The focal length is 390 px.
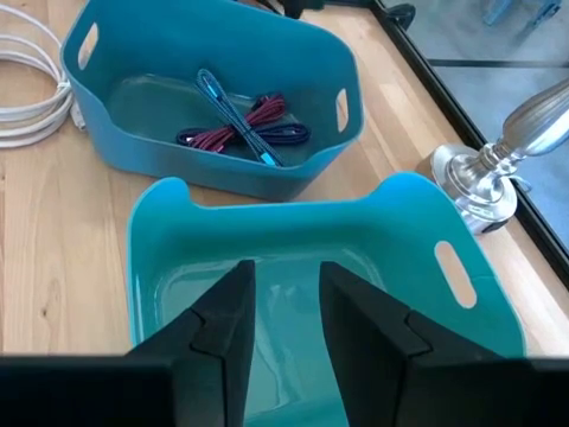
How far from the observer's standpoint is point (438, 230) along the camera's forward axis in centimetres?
36.1

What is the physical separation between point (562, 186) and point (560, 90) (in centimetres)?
228.9

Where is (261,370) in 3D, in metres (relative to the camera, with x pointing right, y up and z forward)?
(-0.020, -0.134, 0.329)

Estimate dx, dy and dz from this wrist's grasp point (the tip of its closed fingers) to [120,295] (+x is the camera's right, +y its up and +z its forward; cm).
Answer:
(-14.5, -5.4, 21.5)

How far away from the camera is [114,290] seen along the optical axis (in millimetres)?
325

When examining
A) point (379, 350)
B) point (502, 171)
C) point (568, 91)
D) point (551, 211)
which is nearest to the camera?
point (379, 350)

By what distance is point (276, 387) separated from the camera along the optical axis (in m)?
0.327

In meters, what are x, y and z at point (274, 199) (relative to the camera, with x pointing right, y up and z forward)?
(-0.012, 0.015, 0.428)

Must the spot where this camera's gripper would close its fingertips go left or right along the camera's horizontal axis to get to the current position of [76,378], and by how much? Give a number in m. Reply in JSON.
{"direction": "left", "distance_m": 0.020}

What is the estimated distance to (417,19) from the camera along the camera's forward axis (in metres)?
2.867

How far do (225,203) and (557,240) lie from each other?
451 mm

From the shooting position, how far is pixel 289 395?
0.327 metres

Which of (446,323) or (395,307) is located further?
(446,323)

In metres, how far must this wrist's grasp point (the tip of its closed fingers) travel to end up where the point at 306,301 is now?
0.279

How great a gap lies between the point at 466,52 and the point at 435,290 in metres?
2.967

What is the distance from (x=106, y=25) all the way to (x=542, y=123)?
463 mm

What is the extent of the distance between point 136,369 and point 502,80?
326.0cm

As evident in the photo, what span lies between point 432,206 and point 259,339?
7.73 inches

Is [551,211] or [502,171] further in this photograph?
[551,211]

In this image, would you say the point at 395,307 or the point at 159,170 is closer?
the point at 395,307

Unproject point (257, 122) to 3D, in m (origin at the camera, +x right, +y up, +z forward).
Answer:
(-0.034, 0.113, 0.476)

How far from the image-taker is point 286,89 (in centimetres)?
49.9

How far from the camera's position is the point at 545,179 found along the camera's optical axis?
89.78 inches

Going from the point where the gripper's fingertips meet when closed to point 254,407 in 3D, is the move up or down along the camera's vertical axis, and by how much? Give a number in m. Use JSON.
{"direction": "down", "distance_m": 0.140}

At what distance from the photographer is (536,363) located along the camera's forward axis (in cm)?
3.9

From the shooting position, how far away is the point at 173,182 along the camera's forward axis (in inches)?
10.65

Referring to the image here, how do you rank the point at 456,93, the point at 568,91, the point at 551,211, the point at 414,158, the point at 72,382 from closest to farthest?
1. the point at 72,382
2. the point at 568,91
3. the point at 414,158
4. the point at 551,211
5. the point at 456,93
